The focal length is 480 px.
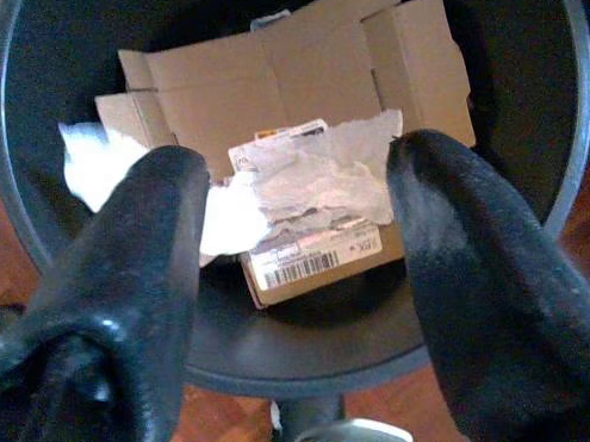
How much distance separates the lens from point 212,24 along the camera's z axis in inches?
13.20

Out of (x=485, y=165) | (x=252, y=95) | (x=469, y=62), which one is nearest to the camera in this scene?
(x=485, y=165)

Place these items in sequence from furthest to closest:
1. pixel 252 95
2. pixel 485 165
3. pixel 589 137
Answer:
pixel 252 95 → pixel 589 137 → pixel 485 165

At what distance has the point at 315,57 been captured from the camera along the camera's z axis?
333mm

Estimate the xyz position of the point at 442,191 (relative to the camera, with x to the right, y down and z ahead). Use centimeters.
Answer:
(2.3, -0.5, 7.4)

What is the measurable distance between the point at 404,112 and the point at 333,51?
67 millimetres

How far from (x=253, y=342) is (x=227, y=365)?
3.3 cm

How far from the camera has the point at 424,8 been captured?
0.930 ft

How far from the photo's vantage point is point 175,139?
0.327 m

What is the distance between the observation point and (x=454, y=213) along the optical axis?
0.229 ft

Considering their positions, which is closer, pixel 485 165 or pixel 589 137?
pixel 485 165

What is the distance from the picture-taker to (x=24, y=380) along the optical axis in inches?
2.23

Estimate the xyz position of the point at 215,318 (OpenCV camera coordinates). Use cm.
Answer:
(-5.1, 6.2, 29.8)

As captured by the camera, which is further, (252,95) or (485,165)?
(252,95)

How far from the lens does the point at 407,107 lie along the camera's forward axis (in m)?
0.305

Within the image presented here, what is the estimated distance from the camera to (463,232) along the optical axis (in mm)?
68

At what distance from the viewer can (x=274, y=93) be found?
1.140 ft

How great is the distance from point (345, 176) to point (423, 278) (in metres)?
0.245

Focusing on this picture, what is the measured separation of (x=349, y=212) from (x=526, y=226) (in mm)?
254

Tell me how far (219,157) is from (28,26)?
13.9 cm

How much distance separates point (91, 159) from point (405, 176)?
0.234 m

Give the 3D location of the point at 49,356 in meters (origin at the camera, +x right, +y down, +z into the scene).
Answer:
(-0.030, 0.016, 0.056)

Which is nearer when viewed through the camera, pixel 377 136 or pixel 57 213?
pixel 57 213
